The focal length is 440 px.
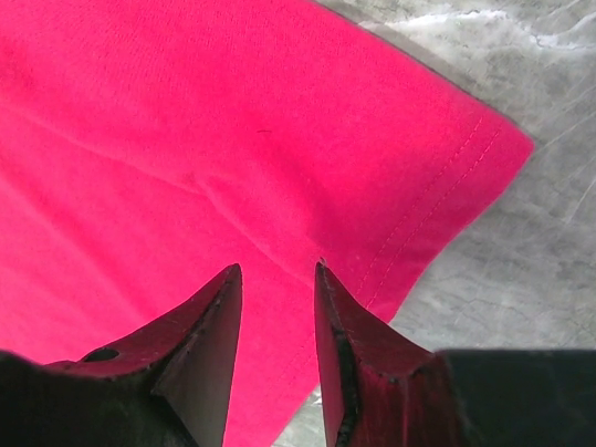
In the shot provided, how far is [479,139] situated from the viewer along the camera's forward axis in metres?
0.158

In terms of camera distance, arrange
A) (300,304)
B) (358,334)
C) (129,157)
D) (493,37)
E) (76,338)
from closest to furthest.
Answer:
(358,334) → (493,37) → (129,157) → (300,304) → (76,338)

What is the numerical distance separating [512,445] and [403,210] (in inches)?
5.99

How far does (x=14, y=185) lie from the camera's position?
21.7cm

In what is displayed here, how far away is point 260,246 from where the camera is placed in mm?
200

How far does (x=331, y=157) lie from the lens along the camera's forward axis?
174mm

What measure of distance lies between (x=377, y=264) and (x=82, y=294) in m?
0.170

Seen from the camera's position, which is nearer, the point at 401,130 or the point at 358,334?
the point at 358,334

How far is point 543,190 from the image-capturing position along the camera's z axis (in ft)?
0.538

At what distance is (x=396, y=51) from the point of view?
151 millimetres

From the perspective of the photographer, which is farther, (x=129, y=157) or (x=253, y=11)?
(x=129, y=157)

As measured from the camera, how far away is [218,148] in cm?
17.8

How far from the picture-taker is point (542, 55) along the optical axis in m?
0.143

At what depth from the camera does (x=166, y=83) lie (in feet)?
0.567

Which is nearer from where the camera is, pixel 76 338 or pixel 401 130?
pixel 401 130

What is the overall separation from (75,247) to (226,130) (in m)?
0.116

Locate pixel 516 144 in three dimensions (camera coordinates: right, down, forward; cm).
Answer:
(7.8, -2.8, 15.6)

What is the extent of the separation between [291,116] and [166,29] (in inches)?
2.26

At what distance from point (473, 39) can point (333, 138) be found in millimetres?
59

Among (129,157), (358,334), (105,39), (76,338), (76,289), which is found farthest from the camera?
(76,338)

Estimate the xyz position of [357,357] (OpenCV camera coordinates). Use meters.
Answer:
(0.010, 0.022, 0.071)

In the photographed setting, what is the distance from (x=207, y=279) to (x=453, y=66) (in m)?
0.148

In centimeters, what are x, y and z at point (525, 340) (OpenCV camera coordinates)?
(10.4, 5.3, 19.8)
